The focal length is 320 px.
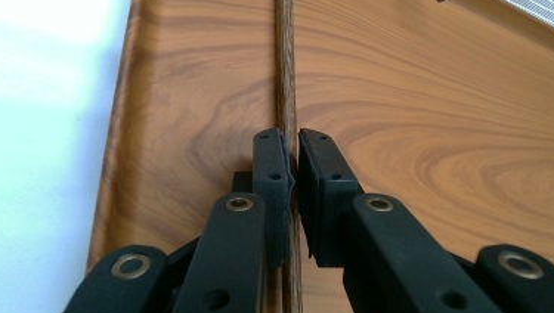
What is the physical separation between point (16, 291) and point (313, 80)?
116mm

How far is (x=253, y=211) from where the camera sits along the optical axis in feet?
0.229

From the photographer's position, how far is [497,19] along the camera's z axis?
22.0cm

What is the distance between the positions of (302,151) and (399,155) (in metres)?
0.068

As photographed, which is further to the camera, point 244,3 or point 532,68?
point 532,68

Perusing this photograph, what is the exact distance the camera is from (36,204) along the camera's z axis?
8.4cm

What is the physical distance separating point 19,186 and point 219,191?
2.11 inches

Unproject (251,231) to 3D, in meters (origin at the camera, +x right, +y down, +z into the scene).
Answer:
(-0.005, 0.015, 0.064)

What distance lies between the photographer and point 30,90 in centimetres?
9.0

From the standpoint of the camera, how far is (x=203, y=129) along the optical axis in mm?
103

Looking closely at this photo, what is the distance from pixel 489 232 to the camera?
15.9 cm

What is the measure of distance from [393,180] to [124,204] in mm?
105

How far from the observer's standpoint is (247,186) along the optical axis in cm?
8.7

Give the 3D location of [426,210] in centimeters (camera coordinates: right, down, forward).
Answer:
(6.5, 2.4, 14.2)

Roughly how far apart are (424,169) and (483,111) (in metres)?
0.069

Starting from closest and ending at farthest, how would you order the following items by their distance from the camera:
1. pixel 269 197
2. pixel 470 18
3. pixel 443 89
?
pixel 269 197 → pixel 443 89 → pixel 470 18

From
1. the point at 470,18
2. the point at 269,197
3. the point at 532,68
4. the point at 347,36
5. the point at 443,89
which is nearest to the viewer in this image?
the point at 269,197

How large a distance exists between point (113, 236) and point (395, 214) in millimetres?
71

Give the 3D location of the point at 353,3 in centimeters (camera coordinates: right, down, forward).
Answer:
(3.7, -7.5, 15.7)

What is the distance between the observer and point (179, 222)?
0.303 ft

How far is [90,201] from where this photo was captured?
0.295 ft

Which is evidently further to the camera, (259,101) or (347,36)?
(347,36)

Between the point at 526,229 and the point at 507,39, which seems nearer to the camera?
the point at 526,229
